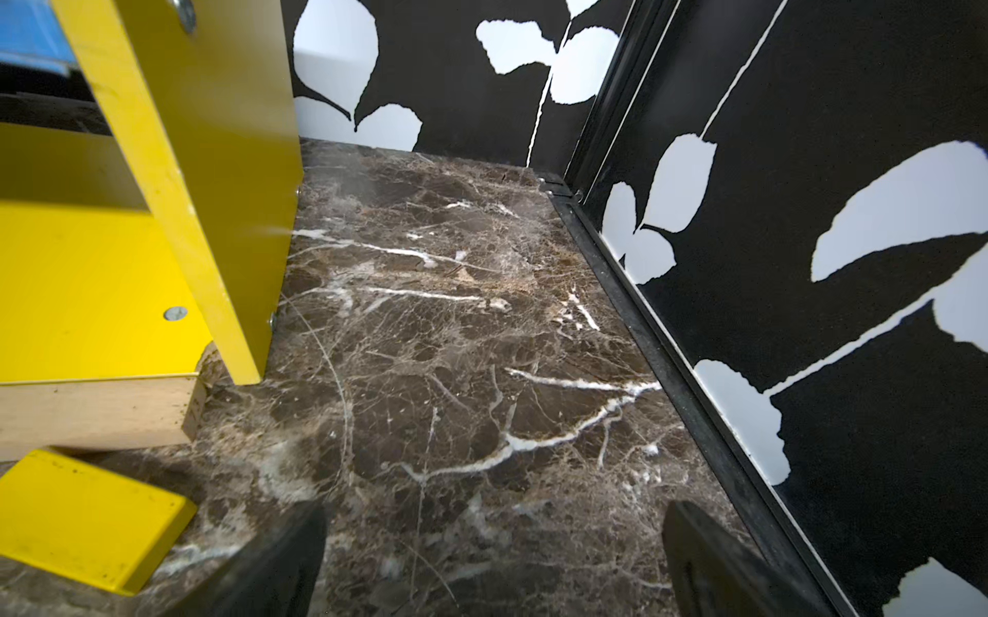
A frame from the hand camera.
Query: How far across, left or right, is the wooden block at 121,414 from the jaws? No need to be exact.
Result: Left by 6 in
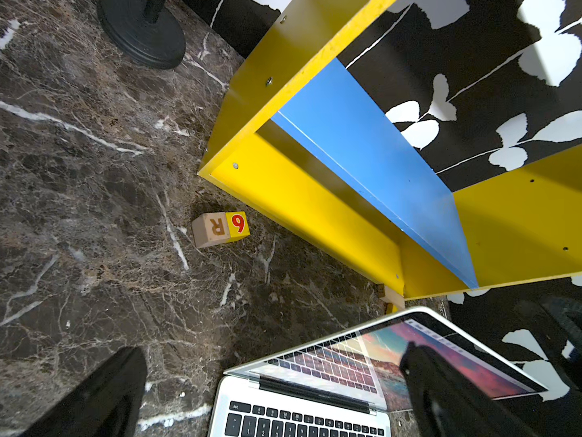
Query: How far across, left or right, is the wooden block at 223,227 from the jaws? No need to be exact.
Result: Left by 2 in
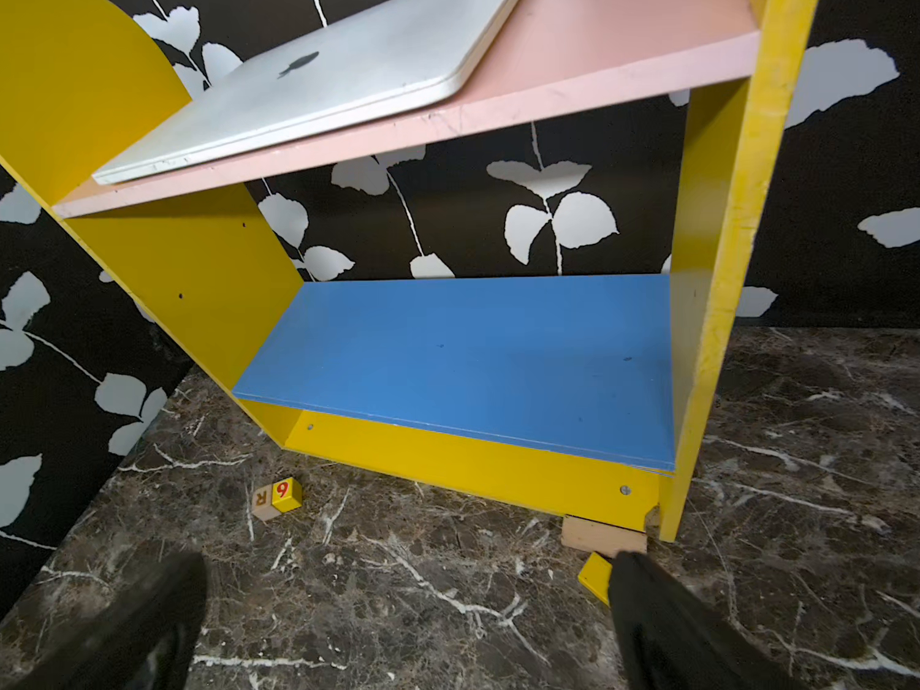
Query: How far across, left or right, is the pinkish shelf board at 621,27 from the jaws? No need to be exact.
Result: Right by 4 in
